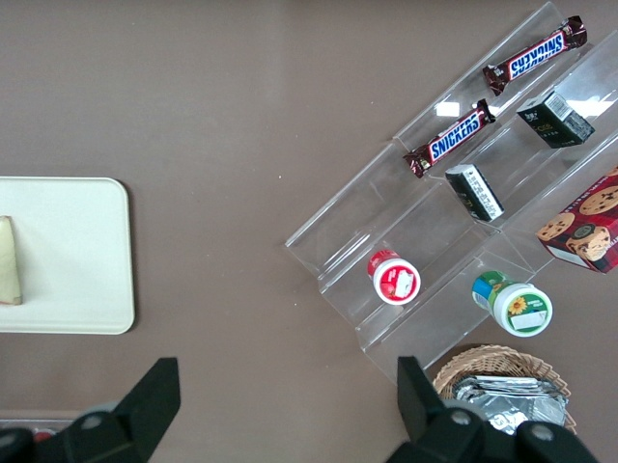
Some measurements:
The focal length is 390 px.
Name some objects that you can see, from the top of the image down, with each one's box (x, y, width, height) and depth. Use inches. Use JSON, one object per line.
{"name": "clear acrylic organizer", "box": [285, 3, 333, 378], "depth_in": 23.5}
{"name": "brown candy bar", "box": [404, 99, 91, 78], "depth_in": 20.2}
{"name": "red-labeled white jar", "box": [367, 249, 54, 56], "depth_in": 16.0}
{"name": "green-labeled white jar", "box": [472, 271, 80, 67], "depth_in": 14.9}
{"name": "wicker basket", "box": [434, 345, 142, 89], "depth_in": 24.1}

